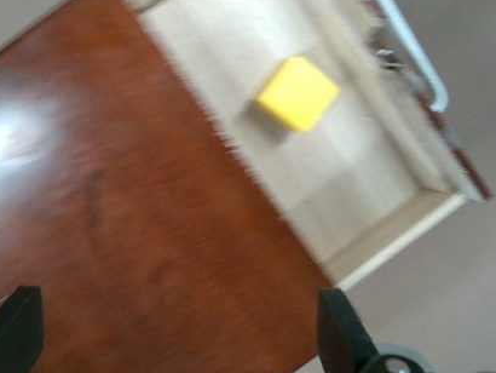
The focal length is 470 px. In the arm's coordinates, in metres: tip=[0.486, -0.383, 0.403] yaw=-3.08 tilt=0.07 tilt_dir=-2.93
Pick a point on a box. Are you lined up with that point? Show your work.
Box: pixel (86, 217)
Going straight down, the gripper lands at: (179, 197)
Gap right in the image ≈ -0.072 m
Gap up in the image ≈ -0.014 m
Image right, in the arm's axes = (cos(yaw), sin(yaw)) = (cos(-3.08), sin(-3.08)) = (-0.998, -0.062)
Image up, in the arm's axes = (-sin(yaw), cos(yaw)) = (0.062, -0.998)
Move = gap right × image right + gap up × image up = -0.072 × (-0.998, -0.062) + (-0.014) × (0.062, -0.998) = (0.071, 0.018) m
New position = tip + move = (0.486, -0.383) + (0.071, 0.018) = (0.557, -0.365) m
Distance to move = √(0.071² + 0.018²) = 0.073 m
Lined up (within 0.02 m)? 0.073 ≥ 0.02, so no
